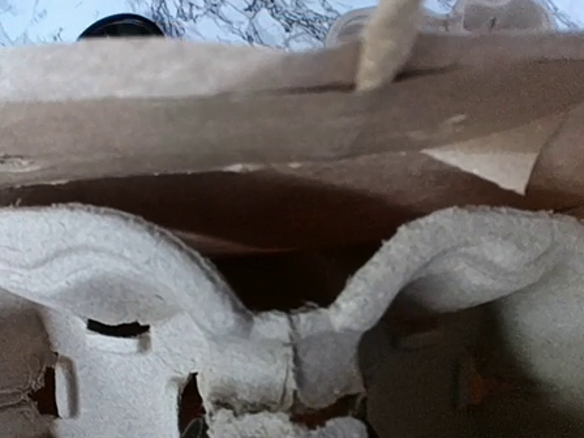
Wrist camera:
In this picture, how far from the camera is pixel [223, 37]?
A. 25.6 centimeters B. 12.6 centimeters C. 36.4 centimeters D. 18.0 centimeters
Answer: C
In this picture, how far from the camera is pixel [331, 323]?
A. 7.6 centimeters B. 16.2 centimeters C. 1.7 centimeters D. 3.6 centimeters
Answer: A
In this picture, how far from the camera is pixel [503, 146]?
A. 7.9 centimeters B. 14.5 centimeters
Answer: A
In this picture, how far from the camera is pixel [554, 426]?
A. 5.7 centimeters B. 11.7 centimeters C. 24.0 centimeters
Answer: B
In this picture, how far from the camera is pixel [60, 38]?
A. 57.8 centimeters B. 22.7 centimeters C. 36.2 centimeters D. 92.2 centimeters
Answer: C
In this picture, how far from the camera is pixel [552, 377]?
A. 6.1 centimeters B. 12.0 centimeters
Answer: B
